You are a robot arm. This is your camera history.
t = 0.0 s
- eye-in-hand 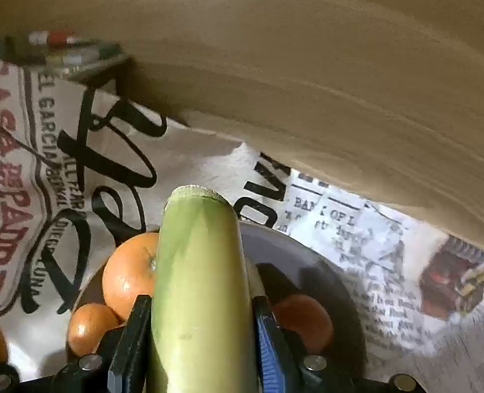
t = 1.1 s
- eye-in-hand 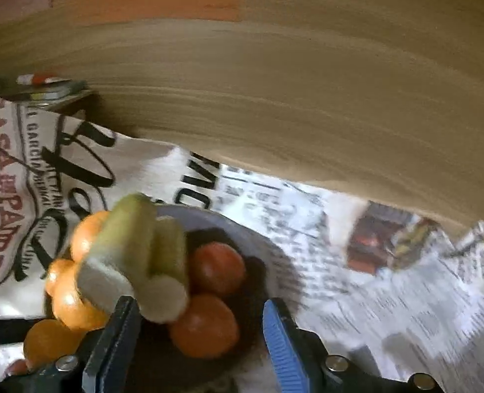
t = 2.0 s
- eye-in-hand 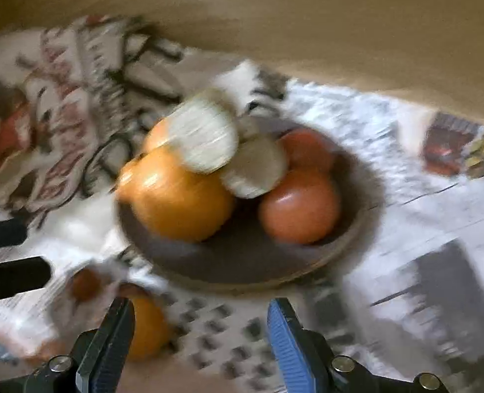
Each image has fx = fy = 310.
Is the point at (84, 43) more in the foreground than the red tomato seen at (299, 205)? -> no
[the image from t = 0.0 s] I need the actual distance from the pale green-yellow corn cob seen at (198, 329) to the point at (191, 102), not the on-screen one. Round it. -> 9 inches
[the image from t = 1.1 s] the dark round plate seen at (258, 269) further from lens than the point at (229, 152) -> no
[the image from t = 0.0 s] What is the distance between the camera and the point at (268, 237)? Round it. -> 9 inches
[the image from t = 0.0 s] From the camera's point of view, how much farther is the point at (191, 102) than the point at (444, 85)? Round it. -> 4 inches
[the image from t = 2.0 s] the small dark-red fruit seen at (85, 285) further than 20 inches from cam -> no
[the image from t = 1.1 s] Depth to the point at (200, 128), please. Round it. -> 13 inches
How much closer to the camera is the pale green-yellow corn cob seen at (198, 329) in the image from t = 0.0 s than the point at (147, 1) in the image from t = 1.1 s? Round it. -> 7 inches
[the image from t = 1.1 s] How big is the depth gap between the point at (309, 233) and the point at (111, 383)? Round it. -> 11 inches
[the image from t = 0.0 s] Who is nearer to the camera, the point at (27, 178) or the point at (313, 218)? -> the point at (27, 178)
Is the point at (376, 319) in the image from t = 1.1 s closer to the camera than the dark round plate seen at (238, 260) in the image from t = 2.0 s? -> no
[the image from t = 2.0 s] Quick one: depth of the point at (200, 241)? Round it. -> 8 inches
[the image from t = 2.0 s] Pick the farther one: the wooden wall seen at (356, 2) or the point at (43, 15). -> the point at (43, 15)
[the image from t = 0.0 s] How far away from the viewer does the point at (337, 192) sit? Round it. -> 11 inches
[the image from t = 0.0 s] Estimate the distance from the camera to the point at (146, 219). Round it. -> 10 inches
